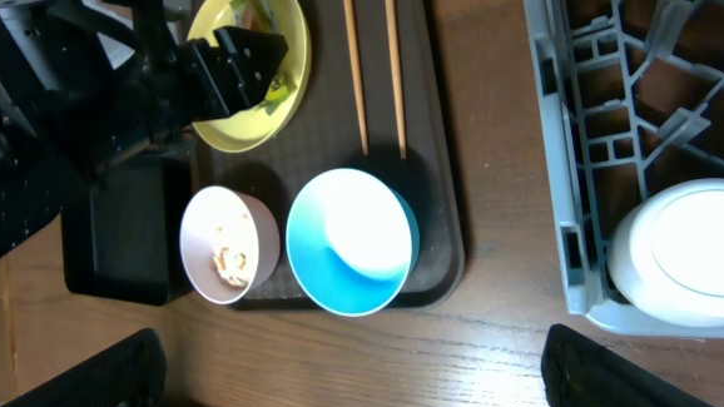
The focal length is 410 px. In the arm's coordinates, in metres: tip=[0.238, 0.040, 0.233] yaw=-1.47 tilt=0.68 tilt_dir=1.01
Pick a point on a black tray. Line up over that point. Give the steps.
Black tray: at (315, 147)
Going straight down, the gripper lands at: (524, 253)
Gap right in the picture ~ -0.192 m
Gap up in the picture ~ 0.091 m
Picture right, in the arm's axes = (cos(yaw), sin(yaw)) = (cos(-1.47), sin(-1.47)) = (0.101, -0.995)
Picture up, in the arm's axes = (-sin(yaw), cos(yaw)) = (0.995, 0.101)
Move = gap right * picture right + gap up * picture up = -0.192 * (0.101, -0.995) + 0.091 * (0.995, 0.101) = (0.071, 0.200) m
Goal = tip + move = (0.238, 0.040) + (0.071, 0.200) = (0.309, 0.240) m
Distance to move = sqrt(0.071**2 + 0.200**2) = 0.212 m
Lined up before moving (within 0.02 m)? 0.212 >= 0.02, so no
